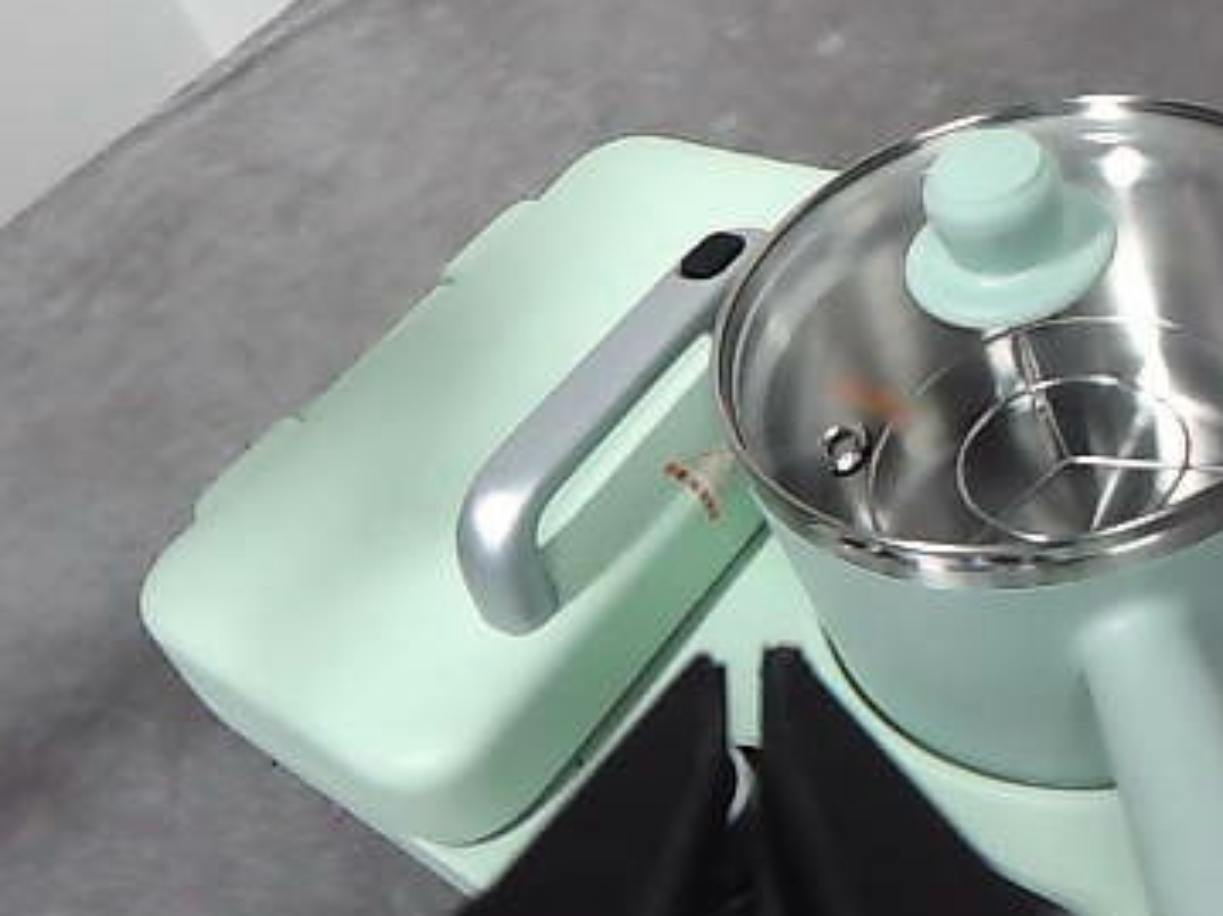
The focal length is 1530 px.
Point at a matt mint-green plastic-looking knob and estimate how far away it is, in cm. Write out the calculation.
Position in the image: (1016, 240)
Edge pixels: (927, 173), (1065, 304)
Size in pixels = sqrt((1065 - 927)**2 + (304 - 173)**2) = 190 px
Real size ~ 4.2 cm
Depth = focal length * real size / size in pixels = 1530 * 4.2 / 190 = 33.8 cm
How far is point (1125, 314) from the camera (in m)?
0.378
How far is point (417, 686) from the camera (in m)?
0.414
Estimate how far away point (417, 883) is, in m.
0.476
